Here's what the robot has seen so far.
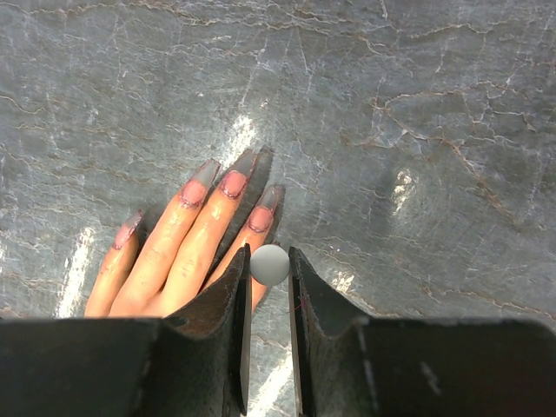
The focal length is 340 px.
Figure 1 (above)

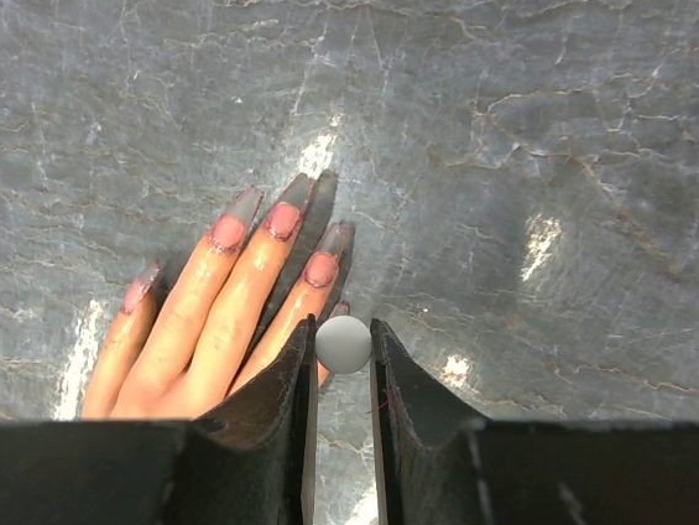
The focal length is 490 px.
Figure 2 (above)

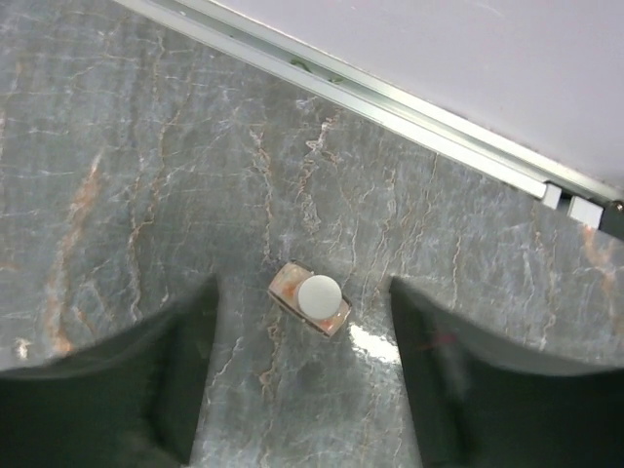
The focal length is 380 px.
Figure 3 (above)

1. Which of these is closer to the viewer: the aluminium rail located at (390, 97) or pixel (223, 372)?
pixel (223, 372)
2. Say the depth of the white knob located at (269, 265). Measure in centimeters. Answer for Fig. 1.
approximately 14.0 cm
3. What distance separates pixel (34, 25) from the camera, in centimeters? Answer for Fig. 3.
approximately 21.0 cm
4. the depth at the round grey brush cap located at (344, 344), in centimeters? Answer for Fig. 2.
approximately 14.0 cm
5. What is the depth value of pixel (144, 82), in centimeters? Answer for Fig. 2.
approximately 18.8 cm
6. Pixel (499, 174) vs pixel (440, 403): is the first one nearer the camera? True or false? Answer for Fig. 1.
false
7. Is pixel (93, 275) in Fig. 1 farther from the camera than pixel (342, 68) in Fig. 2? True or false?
true
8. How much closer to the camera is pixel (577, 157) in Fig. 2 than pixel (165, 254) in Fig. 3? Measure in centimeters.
4.1 cm
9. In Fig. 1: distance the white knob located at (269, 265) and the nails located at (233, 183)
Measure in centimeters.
approximately 4.2 cm
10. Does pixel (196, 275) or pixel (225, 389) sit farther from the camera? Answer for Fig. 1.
pixel (196, 275)
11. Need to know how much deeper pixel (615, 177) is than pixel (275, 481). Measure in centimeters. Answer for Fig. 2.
approximately 7.4 cm
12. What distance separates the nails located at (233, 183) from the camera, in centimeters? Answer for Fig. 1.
approximately 15.6 cm
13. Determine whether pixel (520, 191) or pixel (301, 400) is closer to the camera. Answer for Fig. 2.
pixel (301, 400)
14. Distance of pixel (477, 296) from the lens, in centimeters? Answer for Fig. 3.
approximately 20.5 cm
